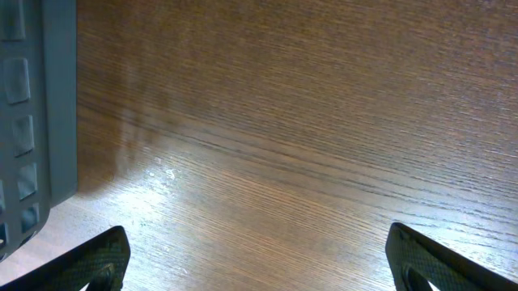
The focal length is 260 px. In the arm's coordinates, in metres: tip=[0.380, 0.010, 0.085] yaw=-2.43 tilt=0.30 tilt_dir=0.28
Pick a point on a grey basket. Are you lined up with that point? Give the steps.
Grey basket: at (38, 122)
Where the gripper would land: (295, 153)
Offset right in the picture ≈ -0.167 m
Offset up in the picture ≈ 0.019 m
Picture right, in the arm's axes = (cos(yaw), sin(yaw)) = (cos(-2.43), sin(-2.43)) = (-0.757, -0.653)
Picture up, in the arm's axes = (-sin(yaw), cos(yaw)) = (0.653, -0.757)
Move = offset right * picture right + offset up * picture up = -0.167 * (-0.757, -0.653) + 0.019 * (0.653, -0.757) = (0.139, 0.095) m
Target = tip + move = (0.380, 0.010) + (0.139, 0.095) = (0.519, 0.105) m
Length of the move = sqrt(0.139^2 + 0.095^2) = 0.168 m
Lined up (within 0.02 m)? 0.168 >= 0.02, so no
